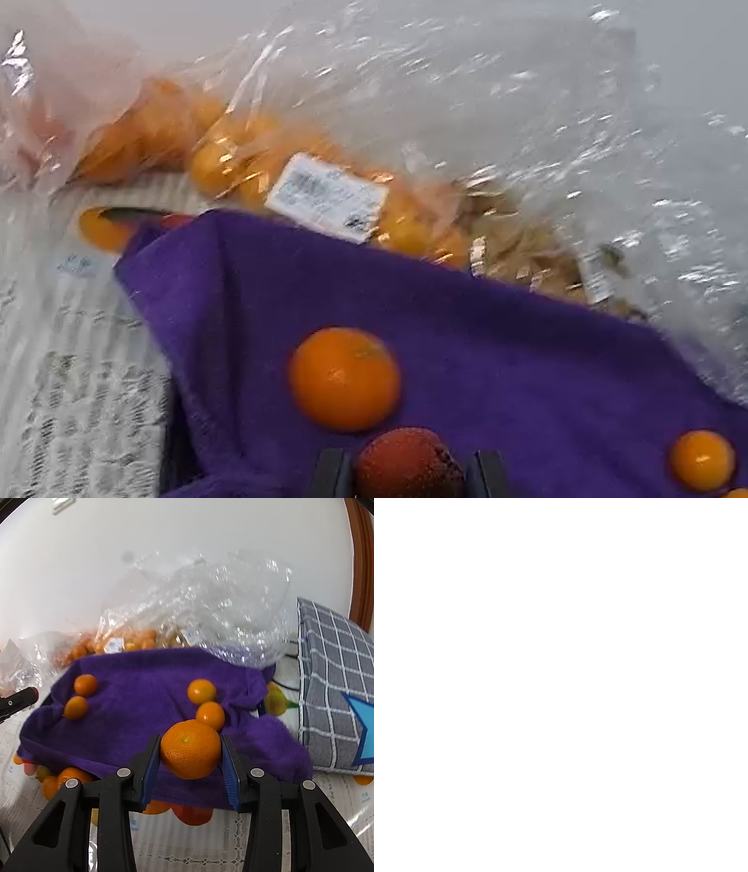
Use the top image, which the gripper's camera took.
Prompt: What would you say the width of the orange at <343, 378> is?
Response: 0.04 m, roughly.

Prompt: When you look at this photo, can you tell me which of the two, the red fruit at <409, 481> or the orange at <343, 378>, is positioned farther away from the camera that took it?
Response: The orange, it's more distant.

